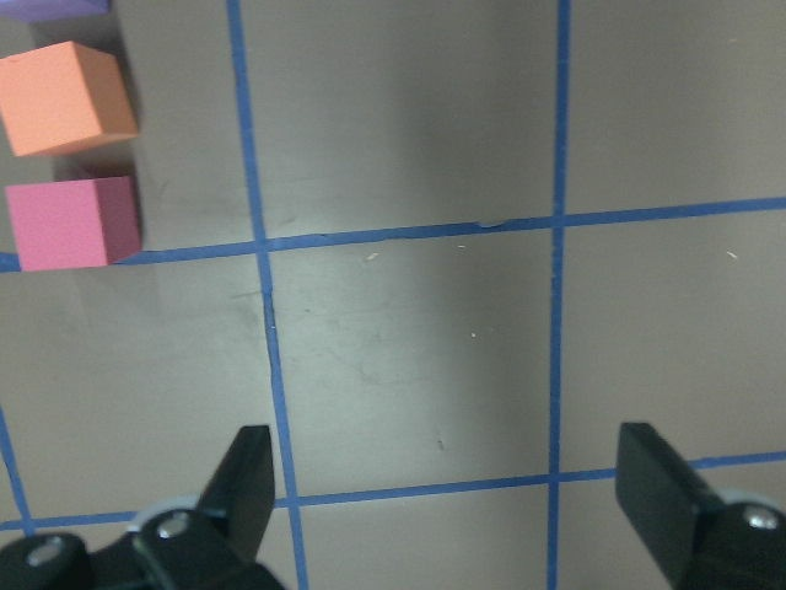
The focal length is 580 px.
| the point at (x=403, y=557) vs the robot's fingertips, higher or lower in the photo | Lower |
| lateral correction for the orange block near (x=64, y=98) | Left |
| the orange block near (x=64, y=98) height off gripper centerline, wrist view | Up by 117 mm |
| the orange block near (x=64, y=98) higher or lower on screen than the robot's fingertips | Higher |
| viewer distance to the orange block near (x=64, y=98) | 368 mm |
